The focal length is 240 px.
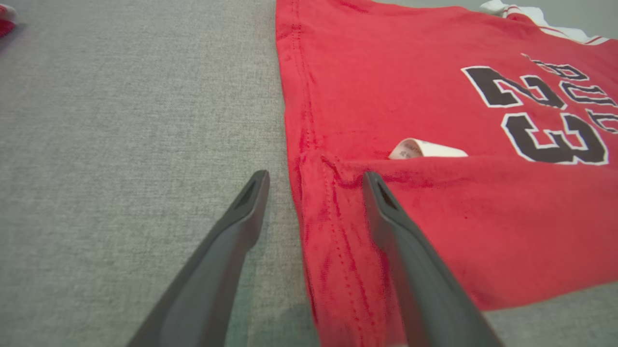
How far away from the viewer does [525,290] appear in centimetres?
9.7

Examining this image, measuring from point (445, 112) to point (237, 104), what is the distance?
13.3 centimetres

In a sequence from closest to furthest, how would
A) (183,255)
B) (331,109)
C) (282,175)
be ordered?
(183,255)
(282,175)
(331,109)

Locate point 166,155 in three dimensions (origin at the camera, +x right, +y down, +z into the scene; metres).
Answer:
(-0.069, -0.005, 0.114)

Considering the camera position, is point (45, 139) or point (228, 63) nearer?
point (45, 139)

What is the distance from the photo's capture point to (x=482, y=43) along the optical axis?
0.685 ft

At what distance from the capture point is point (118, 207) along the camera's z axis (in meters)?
0.10

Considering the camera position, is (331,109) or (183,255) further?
(331,109)

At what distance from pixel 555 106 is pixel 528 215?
0.394 feet

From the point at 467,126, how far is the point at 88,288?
20.9cm

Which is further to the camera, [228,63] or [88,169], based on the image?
[228,63]

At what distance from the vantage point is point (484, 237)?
0.344 feet

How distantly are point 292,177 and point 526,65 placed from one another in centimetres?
23.5

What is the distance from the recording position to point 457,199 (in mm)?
112

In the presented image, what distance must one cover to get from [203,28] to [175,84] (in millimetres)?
66

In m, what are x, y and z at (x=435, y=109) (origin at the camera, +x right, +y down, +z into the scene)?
(0.084, -0.038, 0.153)

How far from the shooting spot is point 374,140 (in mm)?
134

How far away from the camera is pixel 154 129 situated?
0.12 metres

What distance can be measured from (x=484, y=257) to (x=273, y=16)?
218 millimetres

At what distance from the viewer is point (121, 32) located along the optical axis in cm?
16.3

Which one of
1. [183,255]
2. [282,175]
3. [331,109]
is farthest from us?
[331,109]

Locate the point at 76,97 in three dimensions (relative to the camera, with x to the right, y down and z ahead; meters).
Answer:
(-0.132, -0.039, 0.127)

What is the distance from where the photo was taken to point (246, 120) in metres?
0.13
